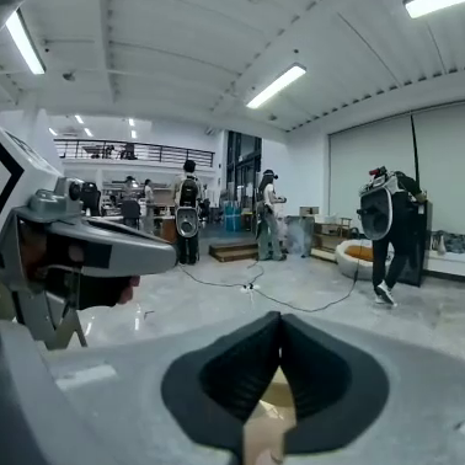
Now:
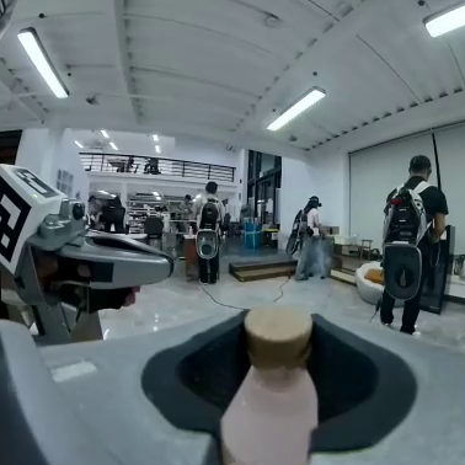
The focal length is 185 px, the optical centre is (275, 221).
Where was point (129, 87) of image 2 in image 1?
[108, 63]
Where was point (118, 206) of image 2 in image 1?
[94, 189]
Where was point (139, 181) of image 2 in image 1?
[115, 167]
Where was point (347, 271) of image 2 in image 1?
[327, 249]
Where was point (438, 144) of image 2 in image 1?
[416, 126]
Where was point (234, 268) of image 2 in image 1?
[214, 249]
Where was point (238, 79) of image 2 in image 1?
[218, 54]
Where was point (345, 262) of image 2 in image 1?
[325, 241]
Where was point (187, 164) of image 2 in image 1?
[164, 149]
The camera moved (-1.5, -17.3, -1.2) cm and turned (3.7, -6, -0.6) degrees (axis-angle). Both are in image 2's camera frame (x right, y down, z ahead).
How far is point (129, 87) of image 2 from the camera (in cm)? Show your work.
Same point in image 1: (108, 63)
Lens distortion: too large to triangulate
Depth ≈ 192.4 cm
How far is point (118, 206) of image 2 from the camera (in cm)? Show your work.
Same point in image 1: (94, 189)
Lens distortion: too large to triangulate
Depth ≈ 343.2 cm
